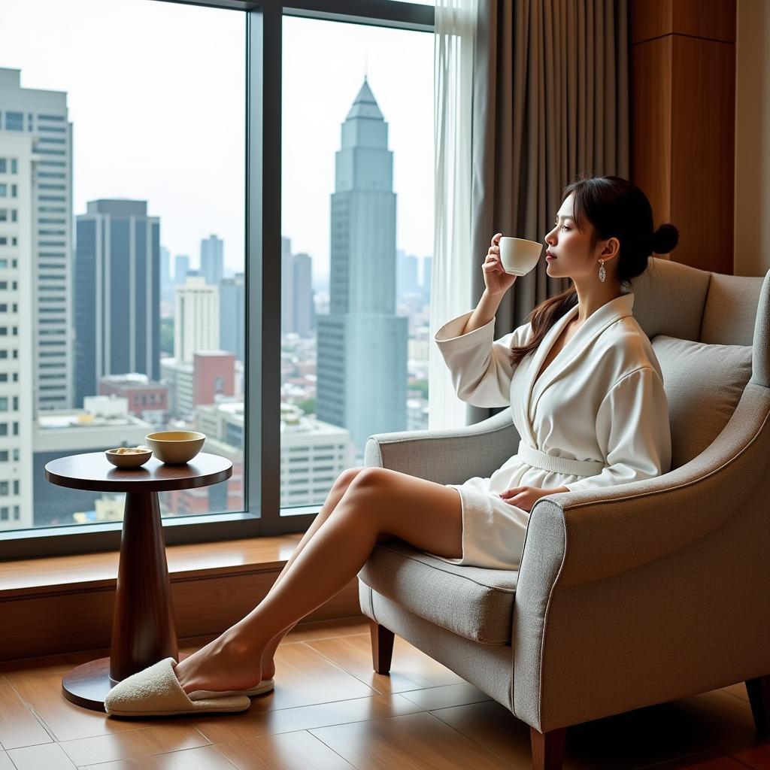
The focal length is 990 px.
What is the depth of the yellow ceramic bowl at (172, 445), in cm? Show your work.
Edges: (146, 441), (205, 441)
Physical size: about 15.7 cm
Size in the image = 205 - 146 = 59 px
Distance from the camera = focal length * physical size / size in the image = 990 * 15.7 / 59 = 263.4 cm
